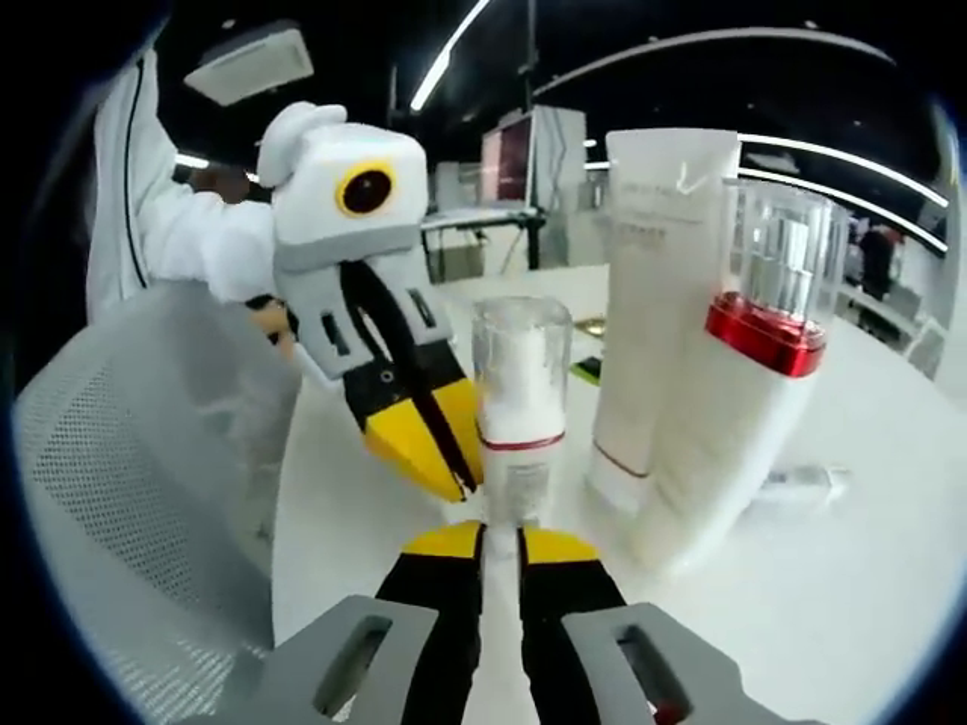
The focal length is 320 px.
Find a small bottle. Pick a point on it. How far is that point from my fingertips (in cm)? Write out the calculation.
Where the fingertips would meet: pixel (530, 507), depth ≈ 12.8 cm
Small bottle: pixel (522, 333), depth ≈ 7.9 cm
Forward = object depth - fingertip depth = 7.9 - 12.8 = -4.9 cm
Right of the fingertips ≈ -0.7 cm
Down from the fingertips ≈ -6.6 cm
Distance = √(forward² + right² + down²) = √((-4.9)² + (-0.7)² + (-6.6)²) = 8.2 cm
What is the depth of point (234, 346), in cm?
22.5
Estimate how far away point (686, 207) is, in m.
0.088
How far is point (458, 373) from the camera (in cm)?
14.5
